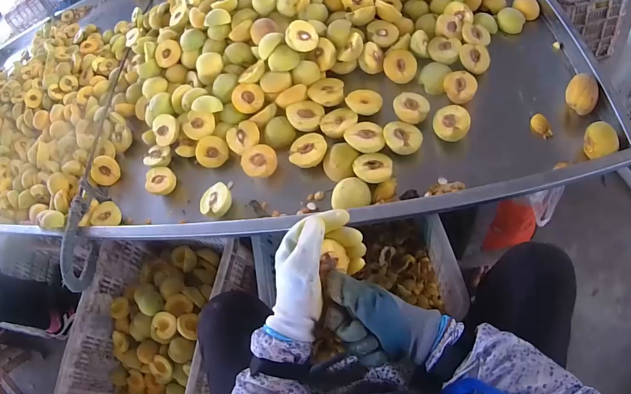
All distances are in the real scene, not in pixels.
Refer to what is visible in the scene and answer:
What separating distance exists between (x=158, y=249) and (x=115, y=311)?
7.93 inches

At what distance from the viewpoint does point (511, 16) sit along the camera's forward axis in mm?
585

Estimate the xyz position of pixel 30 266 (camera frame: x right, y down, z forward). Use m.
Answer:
(-0.935, 0.290, 0.978)

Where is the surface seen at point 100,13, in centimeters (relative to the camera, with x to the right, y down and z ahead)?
(-81.5, -67.4, 111.9)

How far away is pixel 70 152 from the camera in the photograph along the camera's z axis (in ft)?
2.407

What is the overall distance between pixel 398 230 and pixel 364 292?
21.43 inches

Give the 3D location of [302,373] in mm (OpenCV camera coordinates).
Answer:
(-10, 205, 398)

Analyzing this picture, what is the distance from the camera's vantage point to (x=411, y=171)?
1.853 feet

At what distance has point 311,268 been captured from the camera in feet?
1.303

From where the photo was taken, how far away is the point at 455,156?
0.573m

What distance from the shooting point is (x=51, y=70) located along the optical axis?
0.865 meters

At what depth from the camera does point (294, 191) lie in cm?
59.6

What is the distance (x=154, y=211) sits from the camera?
65.3 centimetres

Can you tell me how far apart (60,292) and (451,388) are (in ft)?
3.587

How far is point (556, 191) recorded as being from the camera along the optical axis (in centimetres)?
58.3
